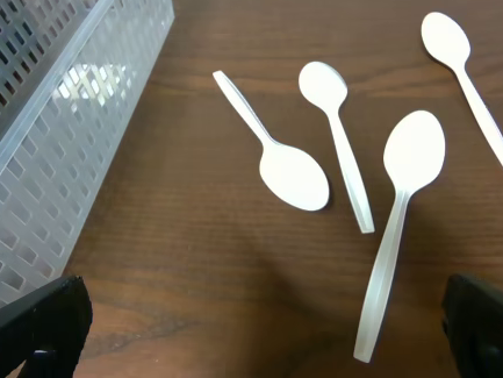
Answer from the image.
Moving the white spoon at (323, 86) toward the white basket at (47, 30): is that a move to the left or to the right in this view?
left

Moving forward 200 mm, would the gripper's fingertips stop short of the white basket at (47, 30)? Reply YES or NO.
YES

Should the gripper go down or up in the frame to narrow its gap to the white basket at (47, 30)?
up

